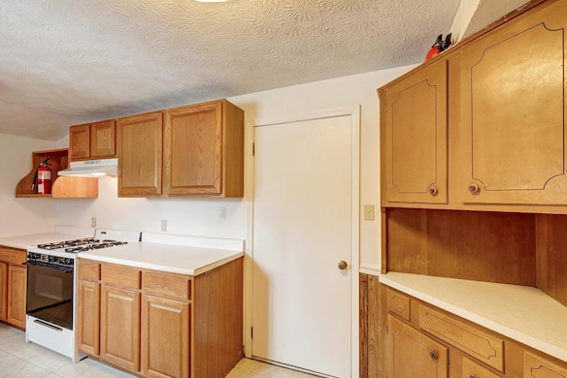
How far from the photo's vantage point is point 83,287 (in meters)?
1.98

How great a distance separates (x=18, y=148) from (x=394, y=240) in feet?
13.9

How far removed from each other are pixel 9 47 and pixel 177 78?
946mm

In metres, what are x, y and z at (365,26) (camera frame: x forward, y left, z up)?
(1.38, -0.44, 0.88)

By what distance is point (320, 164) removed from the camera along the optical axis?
6.46 ft

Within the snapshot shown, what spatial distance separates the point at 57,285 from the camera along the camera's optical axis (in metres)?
2.08

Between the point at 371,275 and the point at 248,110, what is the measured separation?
1686mm

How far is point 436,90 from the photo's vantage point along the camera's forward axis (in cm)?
134

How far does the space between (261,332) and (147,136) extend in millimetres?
1993

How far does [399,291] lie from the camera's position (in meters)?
1.50

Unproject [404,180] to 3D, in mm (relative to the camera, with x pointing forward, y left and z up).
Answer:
(1492, -714, 47)

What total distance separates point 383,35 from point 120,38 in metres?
1.51

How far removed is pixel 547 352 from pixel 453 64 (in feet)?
4.09

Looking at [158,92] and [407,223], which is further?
[158,92]

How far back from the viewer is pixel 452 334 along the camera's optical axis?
118cm

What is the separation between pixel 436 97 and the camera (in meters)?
1.34

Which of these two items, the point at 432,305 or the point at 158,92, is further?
the point at 158,92

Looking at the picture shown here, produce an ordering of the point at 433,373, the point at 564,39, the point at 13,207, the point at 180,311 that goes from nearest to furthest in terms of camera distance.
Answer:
1. the point at 564,39
2. the point at 433,373
3. the point at 180,311
4. the point at 13,207

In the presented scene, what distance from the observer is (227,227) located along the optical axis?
2.23 m

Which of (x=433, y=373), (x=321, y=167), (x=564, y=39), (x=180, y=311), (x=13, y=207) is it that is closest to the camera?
(x=564, y=39)

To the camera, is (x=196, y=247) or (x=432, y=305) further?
(x=196, y=247)

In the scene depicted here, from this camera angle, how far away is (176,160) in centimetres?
206

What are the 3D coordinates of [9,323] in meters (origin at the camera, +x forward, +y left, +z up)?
(2.47, 2.87, -1.41)
